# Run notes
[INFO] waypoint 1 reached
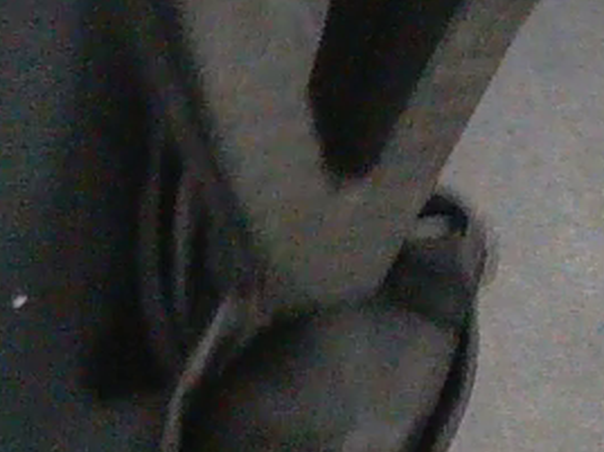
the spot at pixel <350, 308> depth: 103 mm.
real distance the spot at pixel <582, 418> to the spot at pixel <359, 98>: 97 mm.
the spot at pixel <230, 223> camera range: 88 mm.
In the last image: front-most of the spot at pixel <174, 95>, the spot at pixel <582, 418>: The spot at pixel <174, 95>.
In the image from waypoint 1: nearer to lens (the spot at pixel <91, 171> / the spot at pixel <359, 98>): The spot at pixel <359, 98>.
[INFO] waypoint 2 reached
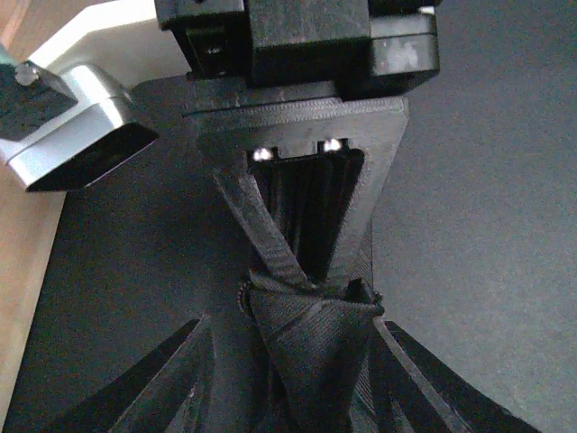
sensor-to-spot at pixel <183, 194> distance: 173 mm.
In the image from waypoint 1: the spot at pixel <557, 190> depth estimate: 166 mm.
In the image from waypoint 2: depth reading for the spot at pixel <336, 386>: 107 mm.
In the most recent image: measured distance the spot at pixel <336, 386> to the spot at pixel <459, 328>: 59 mm.
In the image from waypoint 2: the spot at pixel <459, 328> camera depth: 135 mm.
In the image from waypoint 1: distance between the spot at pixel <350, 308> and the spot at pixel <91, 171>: 64 mm.
